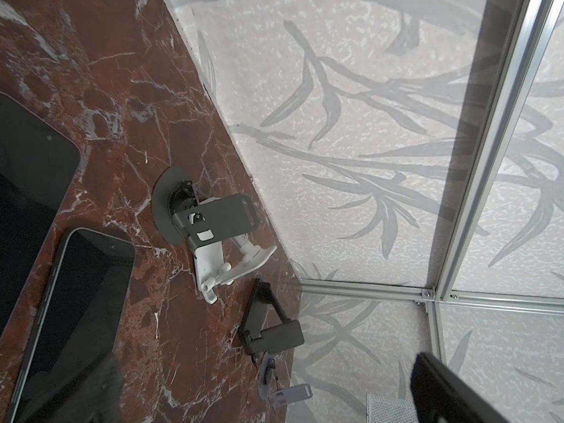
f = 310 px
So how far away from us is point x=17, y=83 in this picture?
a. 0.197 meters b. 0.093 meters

a.

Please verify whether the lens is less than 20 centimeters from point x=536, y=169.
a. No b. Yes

a.

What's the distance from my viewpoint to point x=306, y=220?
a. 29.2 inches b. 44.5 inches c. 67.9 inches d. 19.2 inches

a.

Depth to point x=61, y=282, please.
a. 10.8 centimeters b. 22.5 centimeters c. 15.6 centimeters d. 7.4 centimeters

b.

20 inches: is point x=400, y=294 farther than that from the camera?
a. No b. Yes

b.

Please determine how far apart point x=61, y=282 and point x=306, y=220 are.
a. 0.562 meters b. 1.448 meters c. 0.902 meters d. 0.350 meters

a.

